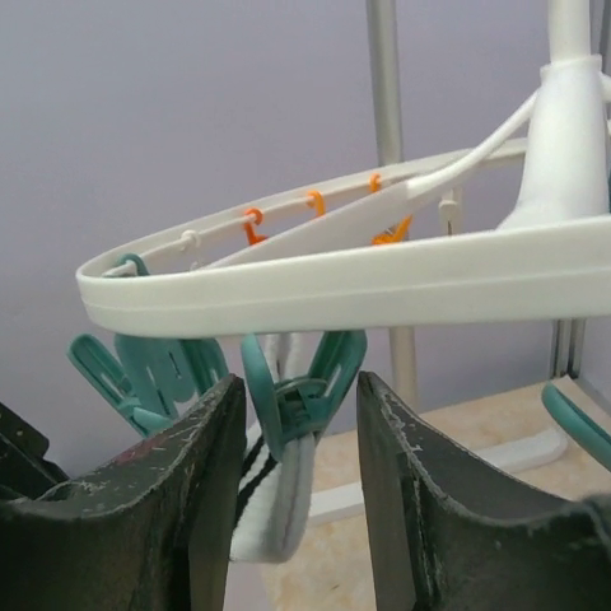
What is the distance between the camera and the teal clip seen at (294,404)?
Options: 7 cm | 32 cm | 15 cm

15 cm

